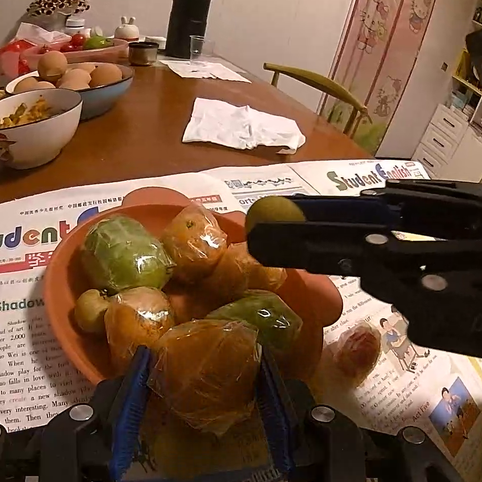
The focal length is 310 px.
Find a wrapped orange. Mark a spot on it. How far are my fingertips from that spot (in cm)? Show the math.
Where the fingertips would meet: pixel (200, 361), depth ≈ 13.1 cm
Wrapped orange: pixel (207, 377), depth ≈ 9.6 cm
Ahead = object depth - fingertip depth = 9.6 - 13.1 = -3.5 cm
Right of the fingertips ≈ 0.2 cm
Down from the fingertips ≈ -0.4 cm
Total distance = sqrt(ahead^2 + right^2 + down^2) = sqrt((-3.5)^2 + 0.2^2 + (-0.4)^2) = 3.5 cm
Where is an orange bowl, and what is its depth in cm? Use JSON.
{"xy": [60, 281], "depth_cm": 16.1}
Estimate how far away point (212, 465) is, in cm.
12.9
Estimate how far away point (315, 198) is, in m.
0.129
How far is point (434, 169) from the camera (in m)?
2.232
